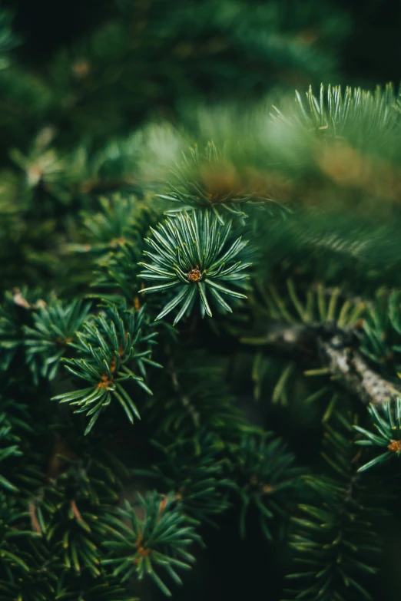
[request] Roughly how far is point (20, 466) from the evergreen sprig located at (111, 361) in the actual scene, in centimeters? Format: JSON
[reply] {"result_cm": 6}
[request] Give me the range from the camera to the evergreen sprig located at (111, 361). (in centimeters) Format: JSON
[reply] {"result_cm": 23}
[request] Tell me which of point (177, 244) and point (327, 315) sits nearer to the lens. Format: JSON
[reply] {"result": "point (177, 244)"}
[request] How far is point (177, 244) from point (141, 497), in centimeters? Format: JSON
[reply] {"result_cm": 10}
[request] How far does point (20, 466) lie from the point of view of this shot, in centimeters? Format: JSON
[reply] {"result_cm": 25}
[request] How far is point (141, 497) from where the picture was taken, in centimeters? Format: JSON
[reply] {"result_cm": 25}
